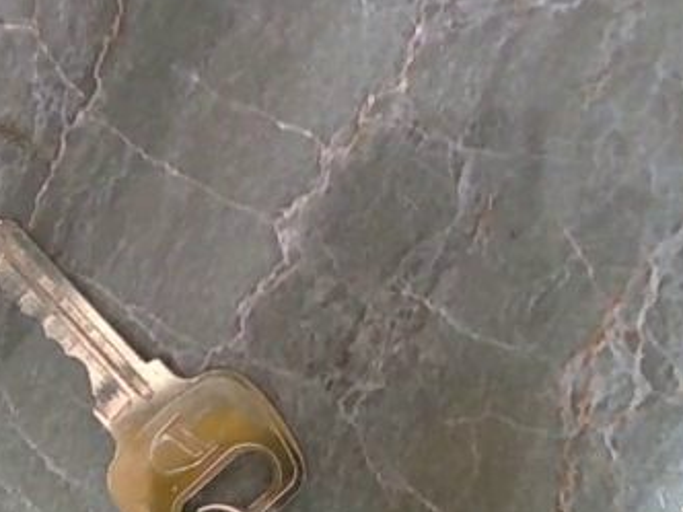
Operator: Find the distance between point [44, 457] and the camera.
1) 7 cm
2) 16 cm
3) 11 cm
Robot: 3
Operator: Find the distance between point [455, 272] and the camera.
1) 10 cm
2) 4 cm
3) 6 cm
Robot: 1
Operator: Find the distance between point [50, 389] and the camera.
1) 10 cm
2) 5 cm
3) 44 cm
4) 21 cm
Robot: 1
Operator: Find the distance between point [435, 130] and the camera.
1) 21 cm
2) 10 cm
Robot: 2
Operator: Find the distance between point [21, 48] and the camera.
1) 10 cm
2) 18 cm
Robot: 1
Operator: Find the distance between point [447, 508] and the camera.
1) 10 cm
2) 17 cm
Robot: 1
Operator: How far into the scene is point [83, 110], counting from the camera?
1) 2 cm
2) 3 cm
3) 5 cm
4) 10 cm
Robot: 4
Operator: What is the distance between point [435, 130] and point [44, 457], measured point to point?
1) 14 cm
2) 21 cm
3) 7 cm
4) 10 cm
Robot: 3
